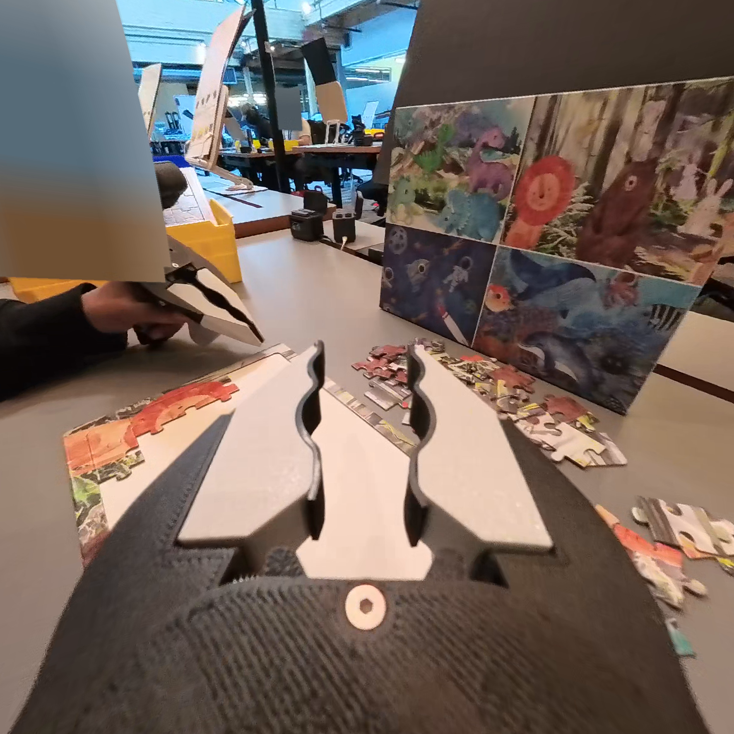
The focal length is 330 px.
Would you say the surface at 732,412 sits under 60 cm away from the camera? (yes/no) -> Yes.
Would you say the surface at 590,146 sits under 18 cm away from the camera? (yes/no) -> No.
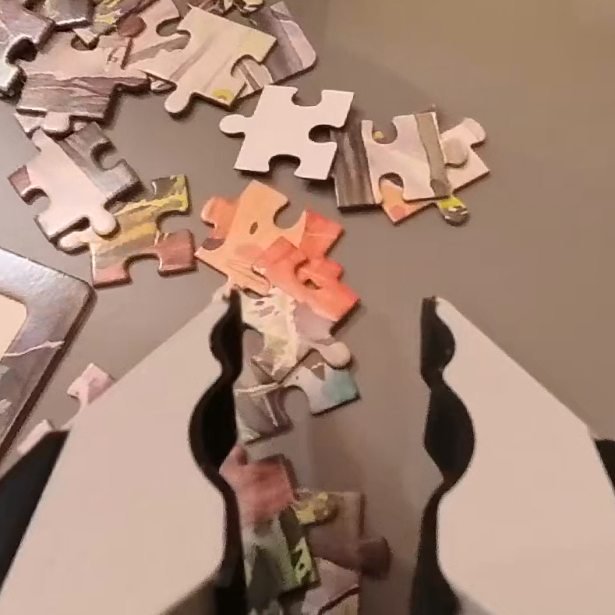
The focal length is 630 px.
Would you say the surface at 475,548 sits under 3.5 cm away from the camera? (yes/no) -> No.
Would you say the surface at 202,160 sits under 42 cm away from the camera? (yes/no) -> Yes.
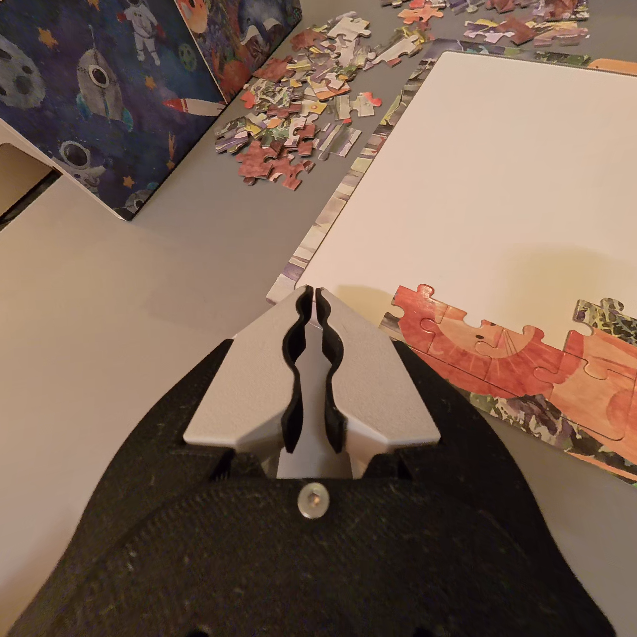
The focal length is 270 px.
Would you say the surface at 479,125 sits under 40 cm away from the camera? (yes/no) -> Yes.
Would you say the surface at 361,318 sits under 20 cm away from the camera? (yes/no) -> Yes.
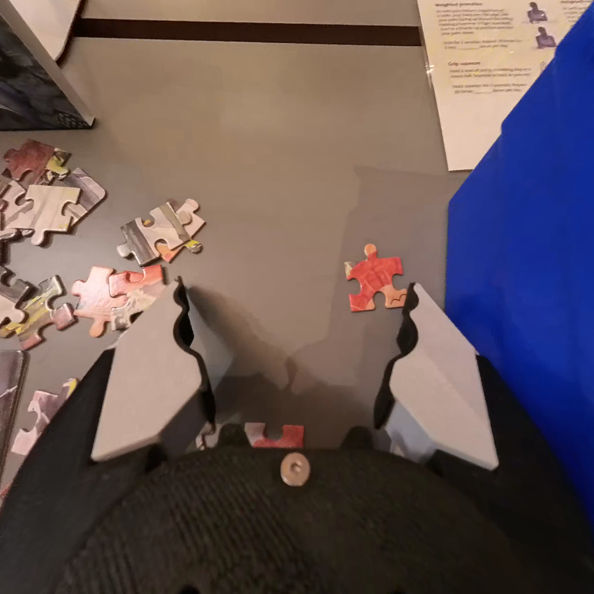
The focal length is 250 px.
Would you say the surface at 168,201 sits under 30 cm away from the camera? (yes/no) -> Yes.
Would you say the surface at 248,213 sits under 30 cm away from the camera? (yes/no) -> Yes.
